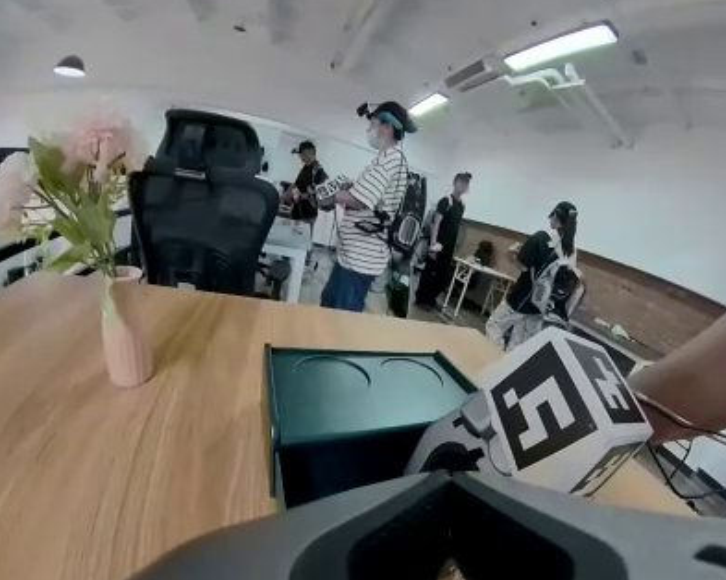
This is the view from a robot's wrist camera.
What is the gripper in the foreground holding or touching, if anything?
It isn't clear that the gripper at the bottom edge is holding anything.

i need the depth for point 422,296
3.99 m

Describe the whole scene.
The view looks over a wooden tabletop in a bright room with white walls and ceiling lights. On and around the table are a vase of flowers, a green box and a white cube with black marker patterns. Several people wearing caps or backpacks stand in the background.

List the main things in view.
Flowers, vase, wooden table, green box, marker cube, chair, people, ceiling lights

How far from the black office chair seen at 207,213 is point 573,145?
4.13 m

